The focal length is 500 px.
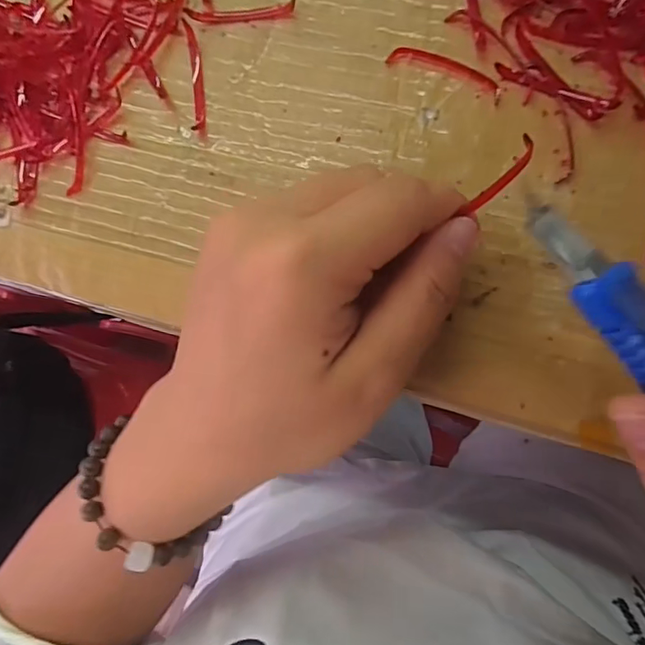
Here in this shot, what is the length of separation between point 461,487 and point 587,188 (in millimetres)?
254

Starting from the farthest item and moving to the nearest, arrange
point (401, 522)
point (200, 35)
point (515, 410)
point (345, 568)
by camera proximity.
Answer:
point (401, 522)
point (345, 568)
point (200, 35)
point (515, 410)

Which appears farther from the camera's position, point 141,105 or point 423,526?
point 423,526

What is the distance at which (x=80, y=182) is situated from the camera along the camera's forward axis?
0.207m

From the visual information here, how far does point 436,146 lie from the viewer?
190mm

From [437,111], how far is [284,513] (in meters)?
0.319

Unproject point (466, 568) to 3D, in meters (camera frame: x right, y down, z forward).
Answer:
(0.074, 0.127, 0.260)

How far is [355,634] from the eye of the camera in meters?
0.211

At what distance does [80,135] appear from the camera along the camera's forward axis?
207mm

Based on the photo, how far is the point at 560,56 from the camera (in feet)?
0.612

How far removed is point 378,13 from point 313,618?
247mm

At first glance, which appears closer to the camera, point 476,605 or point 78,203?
point 78,203

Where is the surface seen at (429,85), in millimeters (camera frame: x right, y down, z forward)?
(41, -91, 192)

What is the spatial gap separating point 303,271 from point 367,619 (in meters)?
0.174

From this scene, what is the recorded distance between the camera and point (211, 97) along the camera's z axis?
0.678ft

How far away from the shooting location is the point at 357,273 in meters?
0.128

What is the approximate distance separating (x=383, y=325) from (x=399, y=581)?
16.2cm

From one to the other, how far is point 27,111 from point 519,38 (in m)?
0.197

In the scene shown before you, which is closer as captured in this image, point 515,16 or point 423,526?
point 515,16

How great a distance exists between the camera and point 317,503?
390 mm

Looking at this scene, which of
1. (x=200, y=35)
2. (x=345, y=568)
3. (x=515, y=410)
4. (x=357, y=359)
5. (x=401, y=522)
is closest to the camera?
(x=357, y=359)

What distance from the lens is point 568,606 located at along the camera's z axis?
0.271 meters

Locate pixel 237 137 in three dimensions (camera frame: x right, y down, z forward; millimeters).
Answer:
(-34, -74, 203)
